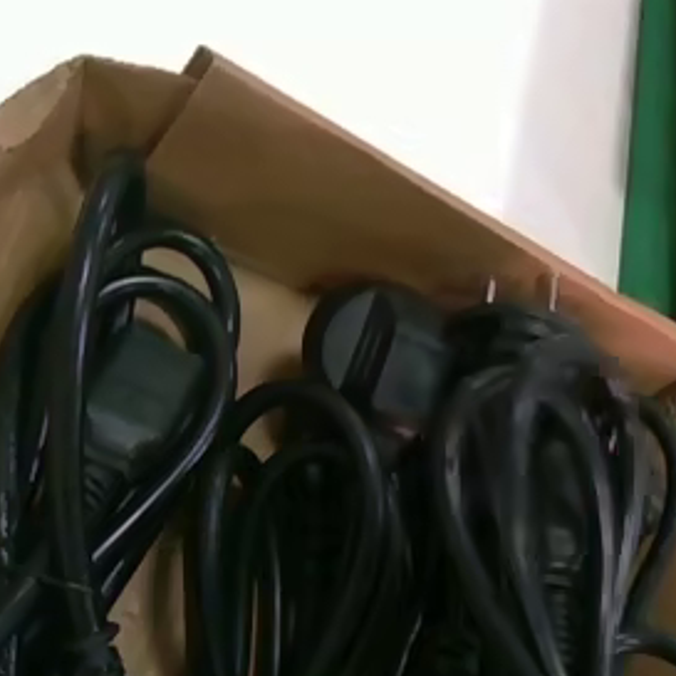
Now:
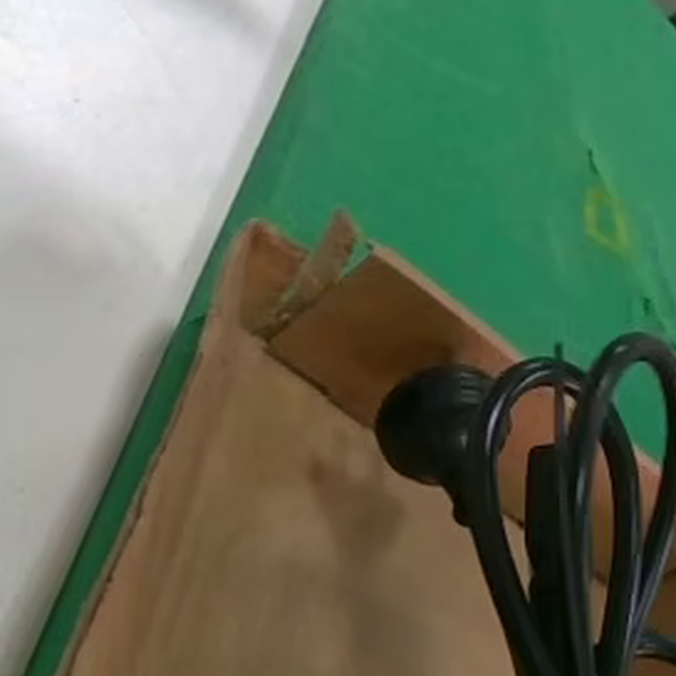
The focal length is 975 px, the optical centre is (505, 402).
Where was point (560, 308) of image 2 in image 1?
out of view
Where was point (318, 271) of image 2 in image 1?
out of view
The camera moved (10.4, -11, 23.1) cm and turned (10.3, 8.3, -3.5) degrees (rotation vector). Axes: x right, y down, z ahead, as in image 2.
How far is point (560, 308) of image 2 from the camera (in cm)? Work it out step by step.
Match in image 1: out of view, so can't triangulate
Estimated depth ≈ 42.9 cm
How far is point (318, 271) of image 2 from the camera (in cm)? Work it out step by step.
Match in image 1: out of view, so can't triangulate
Estimated depth ≈ 27.0 cm
